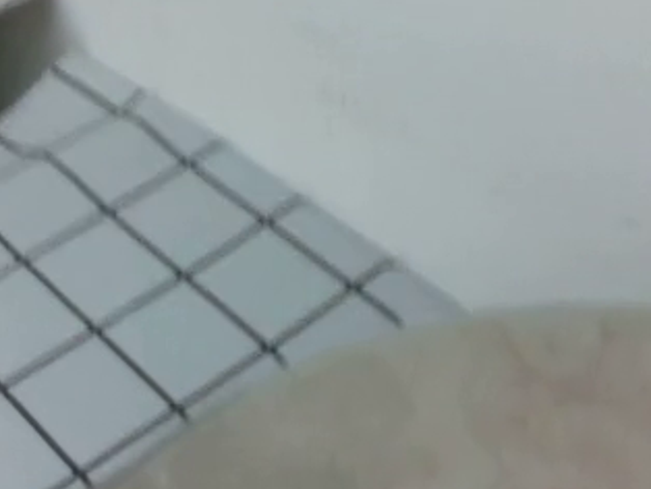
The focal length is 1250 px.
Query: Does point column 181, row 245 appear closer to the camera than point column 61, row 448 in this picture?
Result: no
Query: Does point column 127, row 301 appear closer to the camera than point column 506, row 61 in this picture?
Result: no
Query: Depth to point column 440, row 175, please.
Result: 0.439 m
